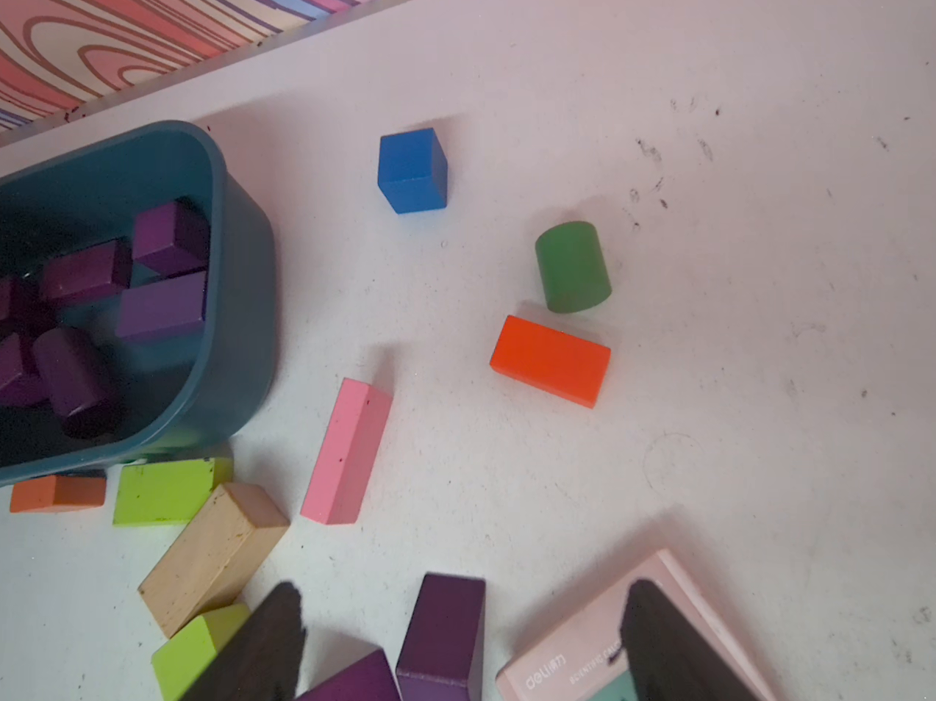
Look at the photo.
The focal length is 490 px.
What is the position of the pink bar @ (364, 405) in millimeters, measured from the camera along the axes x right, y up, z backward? (-45, -33, -231)
